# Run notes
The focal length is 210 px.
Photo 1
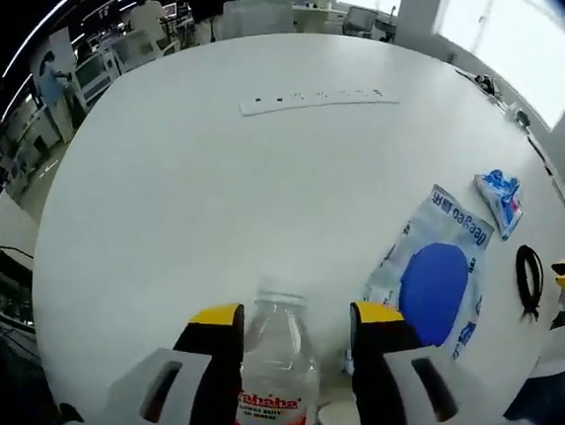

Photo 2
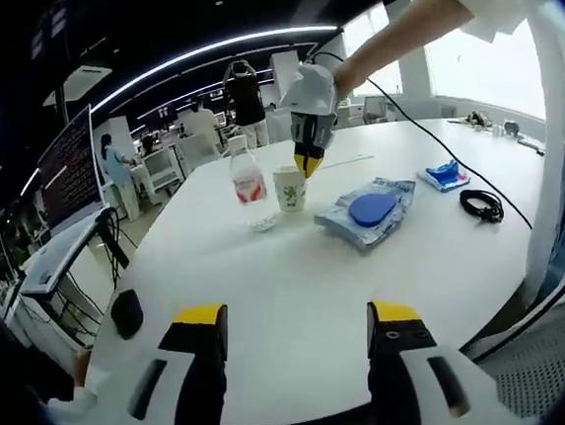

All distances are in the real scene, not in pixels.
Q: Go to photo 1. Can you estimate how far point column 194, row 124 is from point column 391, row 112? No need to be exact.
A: Straight line: 0.31 m.
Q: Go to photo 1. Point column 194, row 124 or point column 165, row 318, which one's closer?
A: Point column 165, row 318, it seems.
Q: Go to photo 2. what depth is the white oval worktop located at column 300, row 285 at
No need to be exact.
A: Maybe 0.26 m.
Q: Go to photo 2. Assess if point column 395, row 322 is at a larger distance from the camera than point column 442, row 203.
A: no
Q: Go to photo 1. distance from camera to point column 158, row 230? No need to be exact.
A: 0.18 m.
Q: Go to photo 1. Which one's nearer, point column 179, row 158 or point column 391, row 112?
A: Point column 179, row 158.
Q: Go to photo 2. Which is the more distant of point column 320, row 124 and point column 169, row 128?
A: Point column 169, row 128, I'd say.
